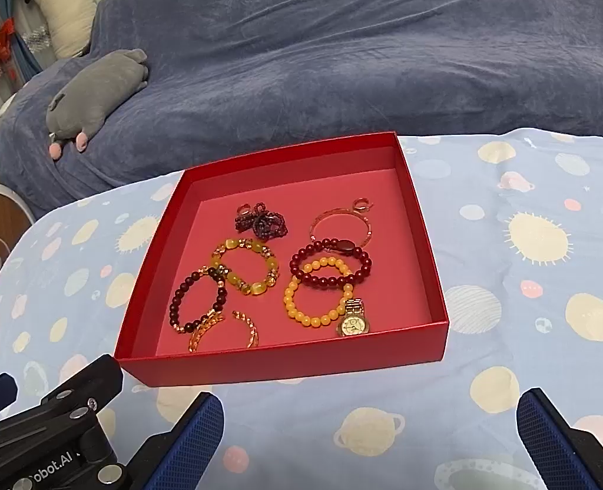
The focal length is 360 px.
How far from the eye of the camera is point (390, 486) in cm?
17.7

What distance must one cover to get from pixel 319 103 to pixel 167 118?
414mm

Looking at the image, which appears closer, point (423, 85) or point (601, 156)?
point (601, 156)

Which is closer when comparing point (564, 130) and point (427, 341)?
point (427, 341)

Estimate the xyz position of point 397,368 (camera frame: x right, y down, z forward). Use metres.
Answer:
(0.064, 0.084, 0.233)

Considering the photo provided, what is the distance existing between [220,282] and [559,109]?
87.3 cm

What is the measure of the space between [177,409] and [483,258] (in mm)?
279

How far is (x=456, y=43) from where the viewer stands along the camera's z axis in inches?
33.23

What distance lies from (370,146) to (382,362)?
0.784 feet

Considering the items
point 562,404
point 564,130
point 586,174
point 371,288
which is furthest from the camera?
point 564,130

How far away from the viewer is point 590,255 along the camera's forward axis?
0.829ft

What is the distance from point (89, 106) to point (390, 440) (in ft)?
4.00

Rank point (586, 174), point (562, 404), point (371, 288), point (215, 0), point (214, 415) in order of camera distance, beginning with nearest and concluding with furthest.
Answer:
point (214, 415) < point (562, 404) < point (371, 288) < point (586, 174) < point (215, 0)

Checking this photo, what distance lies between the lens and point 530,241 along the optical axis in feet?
0.92

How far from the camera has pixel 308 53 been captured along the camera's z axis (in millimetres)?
941

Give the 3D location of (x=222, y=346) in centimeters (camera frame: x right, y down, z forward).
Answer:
(-6.6, 7.9, 28.2)

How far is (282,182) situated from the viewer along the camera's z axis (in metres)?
0.41

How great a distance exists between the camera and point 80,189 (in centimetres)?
100.0

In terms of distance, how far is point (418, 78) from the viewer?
761 millimetres

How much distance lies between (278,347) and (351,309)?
0.07m

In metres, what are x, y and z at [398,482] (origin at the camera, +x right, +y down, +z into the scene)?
(0.053, 0.140, 0.178)

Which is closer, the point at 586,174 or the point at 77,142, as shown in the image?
the point at 586,174

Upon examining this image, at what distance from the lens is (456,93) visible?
2.458ft
